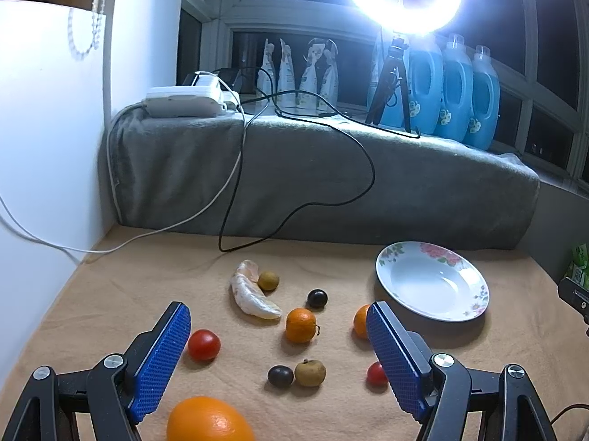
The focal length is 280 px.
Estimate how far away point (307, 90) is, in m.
0.776
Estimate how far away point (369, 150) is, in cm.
37.7
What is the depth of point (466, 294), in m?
0.321
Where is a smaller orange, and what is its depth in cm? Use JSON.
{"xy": [300, 330], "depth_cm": 26.2}
